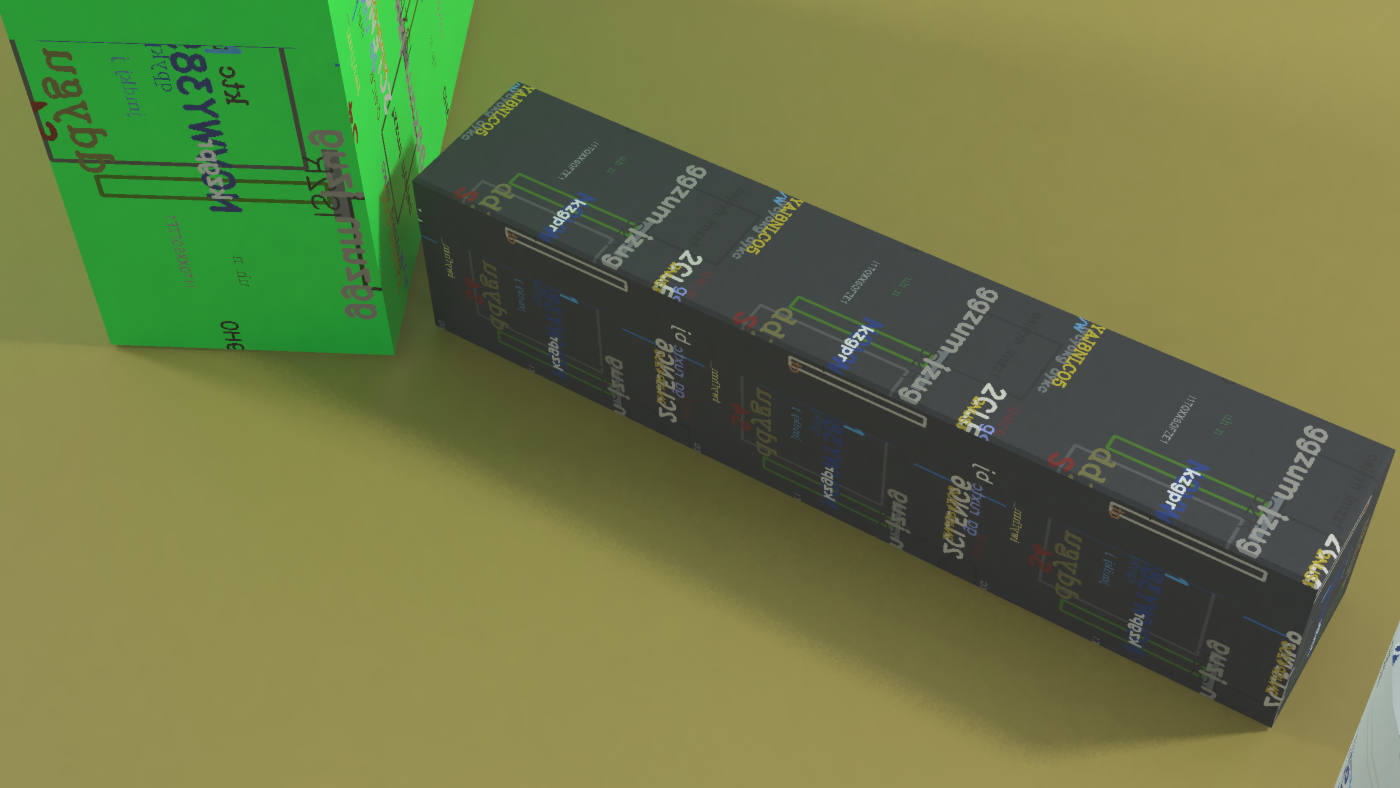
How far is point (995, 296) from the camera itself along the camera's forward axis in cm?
40.4

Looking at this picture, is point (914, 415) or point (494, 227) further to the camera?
point (494, 227)

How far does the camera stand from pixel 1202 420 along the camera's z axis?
382 millimetres

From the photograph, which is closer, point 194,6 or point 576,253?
point 194,6

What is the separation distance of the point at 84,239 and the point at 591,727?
150 millimetres

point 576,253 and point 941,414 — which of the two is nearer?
point 941,414

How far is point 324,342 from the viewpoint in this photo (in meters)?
0.455

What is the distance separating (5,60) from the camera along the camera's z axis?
52.8 centimetres

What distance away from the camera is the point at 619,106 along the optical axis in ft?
1.679

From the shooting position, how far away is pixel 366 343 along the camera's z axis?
45.5cm

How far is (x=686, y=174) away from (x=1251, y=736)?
0.156m

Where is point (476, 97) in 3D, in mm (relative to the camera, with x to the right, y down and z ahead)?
(-55, -73, 515)

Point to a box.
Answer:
(905, 395)

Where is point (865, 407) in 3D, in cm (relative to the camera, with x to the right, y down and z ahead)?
(3.1, 0.3, 39.5)

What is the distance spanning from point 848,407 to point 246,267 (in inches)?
5.24

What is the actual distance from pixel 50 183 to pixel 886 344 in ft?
0.715

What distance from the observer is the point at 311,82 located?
400 mm

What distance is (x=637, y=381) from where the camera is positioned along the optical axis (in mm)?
432
